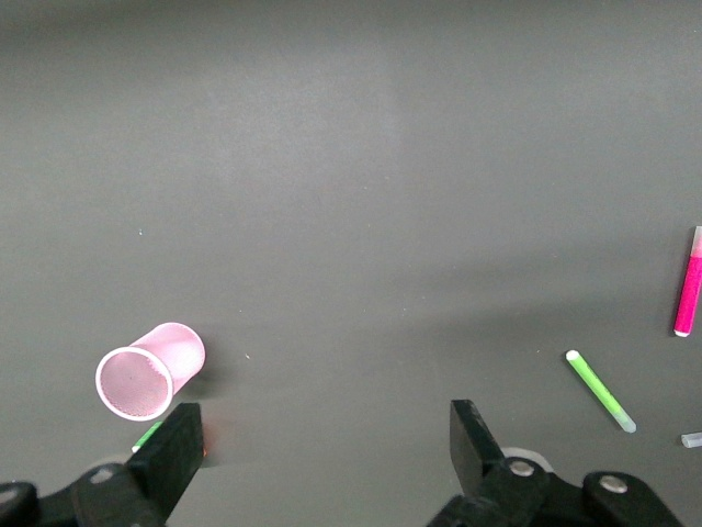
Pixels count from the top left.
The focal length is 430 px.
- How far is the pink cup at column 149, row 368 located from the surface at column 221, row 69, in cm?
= 36.6
